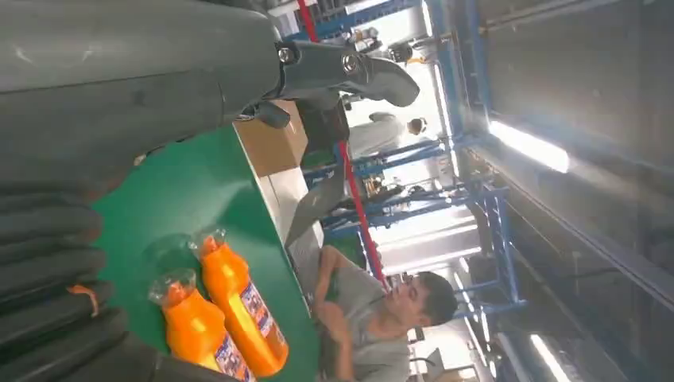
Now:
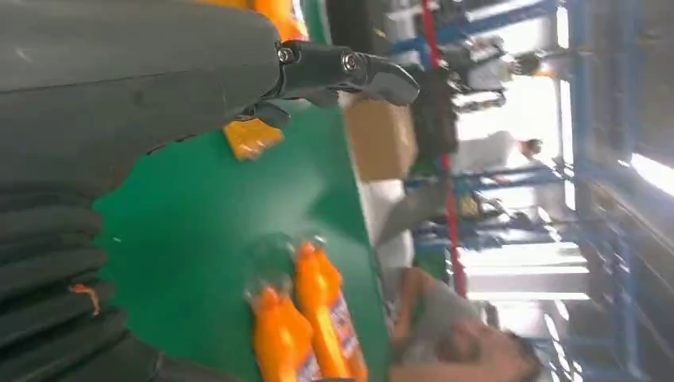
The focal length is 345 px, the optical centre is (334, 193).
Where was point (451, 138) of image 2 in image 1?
[344, 125]
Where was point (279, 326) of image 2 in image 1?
[190, 318]
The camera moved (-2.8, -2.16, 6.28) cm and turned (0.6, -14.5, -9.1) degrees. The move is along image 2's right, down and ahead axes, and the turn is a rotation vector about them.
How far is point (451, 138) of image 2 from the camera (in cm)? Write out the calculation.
Same point in image 1: (344, 125)
Lens distortion: small
With the camera's turn undone = (344, 125) rotated by (-0.6, 14.5, 9.1) degrees = (445, 135)
Disparity in x = 445 - 451 = -6 px, too small to triangulate
Depth ≈ 194.6 cm
